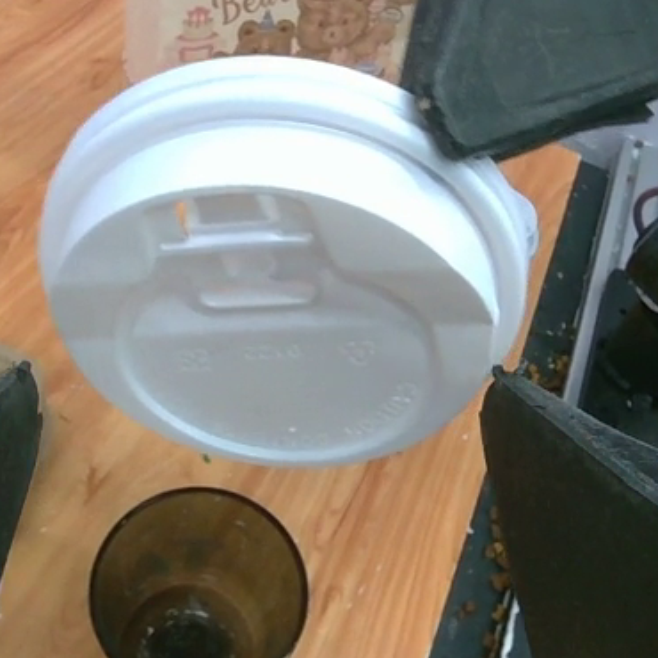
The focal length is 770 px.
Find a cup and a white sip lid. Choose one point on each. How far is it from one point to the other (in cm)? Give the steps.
Cup: pixel (200, 573), depth ≈ 38.8 cm
White sip lid: pixel (283, 260), depth ≈ 11.9 cm
Gap in the image plane ≈ 15.0 cm
Depth gap = 38.8 - 11.9 = 26.9 cm
Straight-line distance = sqrt(gap in the image plane^2 + depth gap^2) = sqrt(15.0^2 + 26.9^2) = 30.8 cm
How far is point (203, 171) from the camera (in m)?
0.108
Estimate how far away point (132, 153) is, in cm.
11.6
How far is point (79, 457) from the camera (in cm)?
44.4
